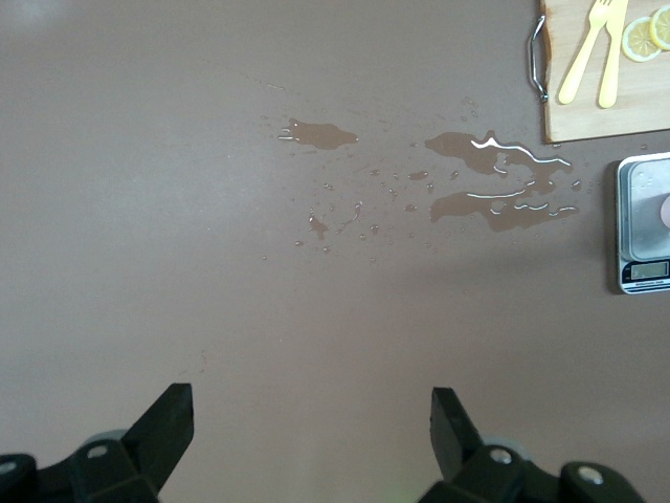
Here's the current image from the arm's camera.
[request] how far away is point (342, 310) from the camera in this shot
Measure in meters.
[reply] The camera is 0.637 meters from point (342, 310).
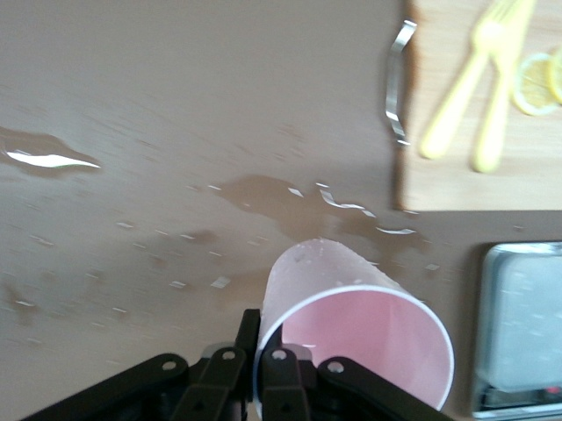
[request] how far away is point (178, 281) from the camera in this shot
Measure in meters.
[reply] The camera is 0.317 meters from point (178, 281).
